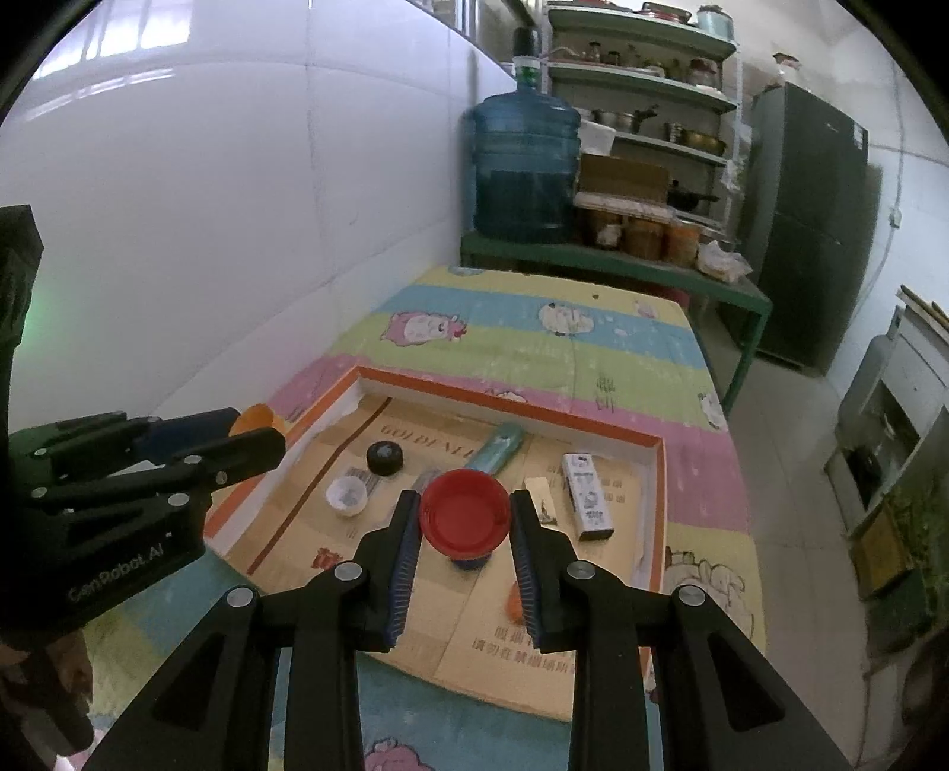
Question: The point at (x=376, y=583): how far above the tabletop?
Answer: Roughly 5.8in.

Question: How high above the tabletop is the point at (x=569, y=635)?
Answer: Roughly 5.9in.

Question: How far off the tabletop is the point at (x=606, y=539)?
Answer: Roughly 0.0in.

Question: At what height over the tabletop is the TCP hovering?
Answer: Roughly 4.7in.

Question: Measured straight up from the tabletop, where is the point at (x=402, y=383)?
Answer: Roughly 0.9in.

